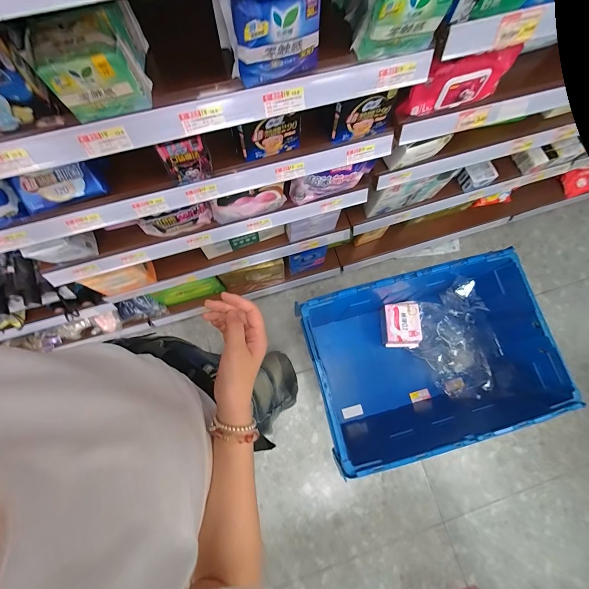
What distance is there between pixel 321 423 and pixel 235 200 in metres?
1.092

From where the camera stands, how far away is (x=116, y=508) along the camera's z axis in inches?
7.06

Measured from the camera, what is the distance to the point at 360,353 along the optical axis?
0.999 m

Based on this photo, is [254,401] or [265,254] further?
[265,254]

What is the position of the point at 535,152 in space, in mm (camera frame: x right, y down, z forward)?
(838, -495, 1008)

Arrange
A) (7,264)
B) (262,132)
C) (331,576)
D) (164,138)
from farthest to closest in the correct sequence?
(331,576) → (7,264) → (262,132) → (164,138)

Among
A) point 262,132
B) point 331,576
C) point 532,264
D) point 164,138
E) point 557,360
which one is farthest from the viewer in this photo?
point 532,264

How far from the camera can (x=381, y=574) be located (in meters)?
1.211

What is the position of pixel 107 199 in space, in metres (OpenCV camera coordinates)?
(-0.366, -0.185, 0.565)

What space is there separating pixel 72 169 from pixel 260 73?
37.4 cm

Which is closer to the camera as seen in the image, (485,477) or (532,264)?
(485,477)

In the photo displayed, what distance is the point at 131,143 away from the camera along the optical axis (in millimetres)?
438

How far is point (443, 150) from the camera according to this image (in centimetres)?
76.0

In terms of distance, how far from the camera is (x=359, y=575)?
47.58 inches

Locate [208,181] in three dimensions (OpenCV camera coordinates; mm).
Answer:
(-177, -231, 593)

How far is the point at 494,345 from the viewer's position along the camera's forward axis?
0.843m

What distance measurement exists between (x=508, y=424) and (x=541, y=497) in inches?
39.35

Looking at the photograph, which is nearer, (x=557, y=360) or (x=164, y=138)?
(x=164, y=138)

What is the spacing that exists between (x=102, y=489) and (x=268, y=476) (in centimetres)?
130.6

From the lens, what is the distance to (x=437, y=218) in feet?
4.519

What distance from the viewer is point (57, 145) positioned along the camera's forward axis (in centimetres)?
41.5

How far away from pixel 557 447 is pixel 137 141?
1897 mm

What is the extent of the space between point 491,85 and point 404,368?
0.780 meters
